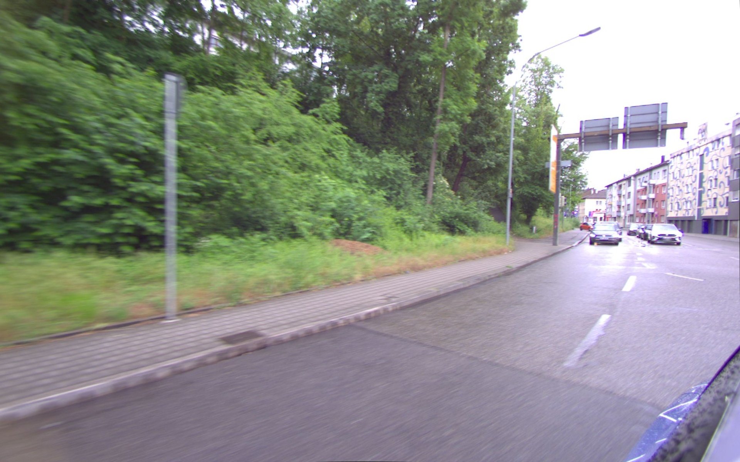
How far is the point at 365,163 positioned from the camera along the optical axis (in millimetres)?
17541

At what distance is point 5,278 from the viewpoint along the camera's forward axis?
503 centimetres

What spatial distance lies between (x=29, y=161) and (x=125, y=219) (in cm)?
178

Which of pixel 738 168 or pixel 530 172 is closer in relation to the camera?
pixel 530 172

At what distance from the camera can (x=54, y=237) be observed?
22.0 ft

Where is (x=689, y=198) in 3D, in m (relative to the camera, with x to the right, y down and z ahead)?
(55.49, -4.58, 65.46)

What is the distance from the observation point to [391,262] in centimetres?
1016

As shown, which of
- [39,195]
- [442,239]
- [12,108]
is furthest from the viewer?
[442,239]

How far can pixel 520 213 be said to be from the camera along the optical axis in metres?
37.0

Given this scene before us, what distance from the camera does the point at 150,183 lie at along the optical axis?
8.04 m

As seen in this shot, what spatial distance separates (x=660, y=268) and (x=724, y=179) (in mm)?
59810

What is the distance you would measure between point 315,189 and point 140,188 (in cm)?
778

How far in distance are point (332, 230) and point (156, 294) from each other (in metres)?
7.91

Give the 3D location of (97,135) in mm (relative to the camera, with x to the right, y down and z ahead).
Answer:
(-5105, -1680, 7299)

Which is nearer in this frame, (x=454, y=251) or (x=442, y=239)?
(x=454, y=251)

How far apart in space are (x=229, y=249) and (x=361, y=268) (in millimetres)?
3001

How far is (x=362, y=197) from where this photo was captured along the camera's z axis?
53.2ft

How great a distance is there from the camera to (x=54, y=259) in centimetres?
580

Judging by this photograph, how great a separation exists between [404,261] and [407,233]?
5198mm

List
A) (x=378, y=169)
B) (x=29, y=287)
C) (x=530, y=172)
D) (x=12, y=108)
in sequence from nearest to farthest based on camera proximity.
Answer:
1. (x=29, y=287)
2. (x=12, y=108)
3. (x=378, y=169)
4. (x=530, y=172)

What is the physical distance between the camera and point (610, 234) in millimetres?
26051

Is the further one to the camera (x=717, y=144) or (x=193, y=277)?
(x=717, y=144)

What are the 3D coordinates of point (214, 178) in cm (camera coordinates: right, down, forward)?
(-343, -107, 874)
